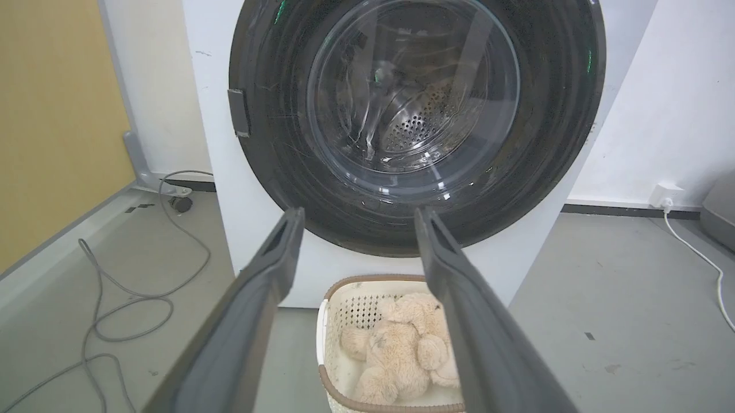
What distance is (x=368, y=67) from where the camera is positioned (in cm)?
41.9

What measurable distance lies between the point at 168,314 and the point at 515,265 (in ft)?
2.54

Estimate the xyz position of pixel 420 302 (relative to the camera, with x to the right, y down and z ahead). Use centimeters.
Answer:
(10.1, 19.3, 52.4)

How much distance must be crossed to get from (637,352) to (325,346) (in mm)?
734

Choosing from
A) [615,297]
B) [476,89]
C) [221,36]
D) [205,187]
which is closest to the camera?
[221,36]

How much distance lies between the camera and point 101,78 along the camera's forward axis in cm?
79.3

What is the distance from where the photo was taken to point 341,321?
0.59 metres

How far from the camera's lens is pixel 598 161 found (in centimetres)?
102.4

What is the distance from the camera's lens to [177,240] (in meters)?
0.84

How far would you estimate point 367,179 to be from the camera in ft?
1.66

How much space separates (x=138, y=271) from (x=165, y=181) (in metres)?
0.43

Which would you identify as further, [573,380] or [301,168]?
[573,380]

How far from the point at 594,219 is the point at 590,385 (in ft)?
2.55

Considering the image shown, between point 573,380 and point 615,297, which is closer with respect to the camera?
point 573,380

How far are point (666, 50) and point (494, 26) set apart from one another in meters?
0.93

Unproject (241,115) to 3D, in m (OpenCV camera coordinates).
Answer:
(-0.164, -0.111, 0.370)

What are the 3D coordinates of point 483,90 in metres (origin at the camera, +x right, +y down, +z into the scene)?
(0.182, -0.169, 0.434)

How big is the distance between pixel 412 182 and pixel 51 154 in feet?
2.96

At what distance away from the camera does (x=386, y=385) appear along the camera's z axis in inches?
18.18

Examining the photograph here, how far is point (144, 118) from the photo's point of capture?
93.7 cm

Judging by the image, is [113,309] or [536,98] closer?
[536,98]

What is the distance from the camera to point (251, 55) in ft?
1.11

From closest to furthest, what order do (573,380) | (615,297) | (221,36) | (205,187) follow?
(221,36) < (573,380) < (615,297) < (205,187)
